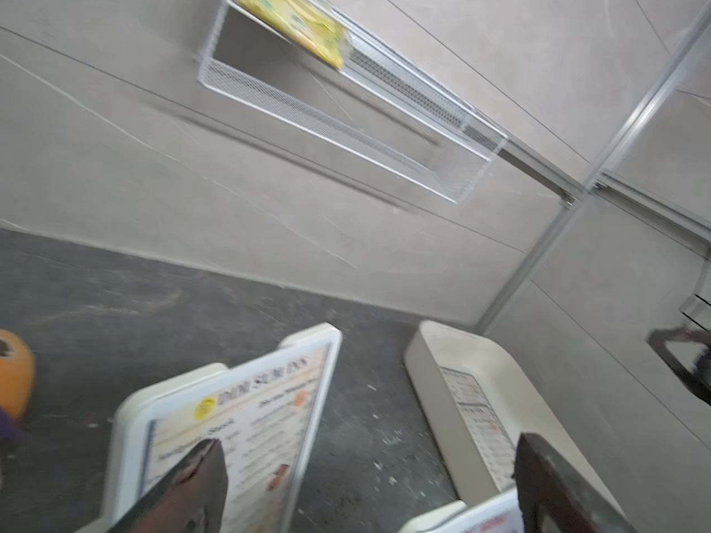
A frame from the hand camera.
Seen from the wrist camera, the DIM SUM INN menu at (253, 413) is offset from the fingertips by 7.7 centimeters to the left.
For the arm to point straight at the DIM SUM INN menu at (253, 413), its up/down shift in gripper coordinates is 11.6 centimeters down.
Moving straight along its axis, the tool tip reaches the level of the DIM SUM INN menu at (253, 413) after 11.4 centimeters.
